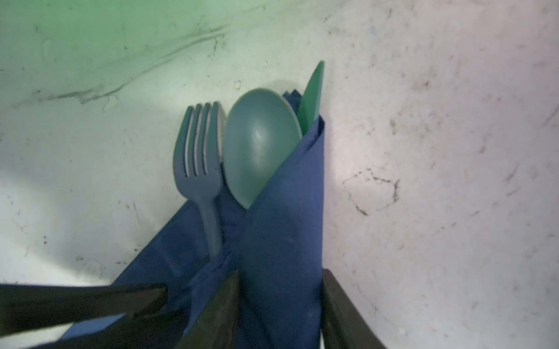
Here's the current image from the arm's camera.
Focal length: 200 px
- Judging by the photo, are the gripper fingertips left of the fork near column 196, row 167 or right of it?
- right
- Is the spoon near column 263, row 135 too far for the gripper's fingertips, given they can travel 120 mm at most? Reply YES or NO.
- NO
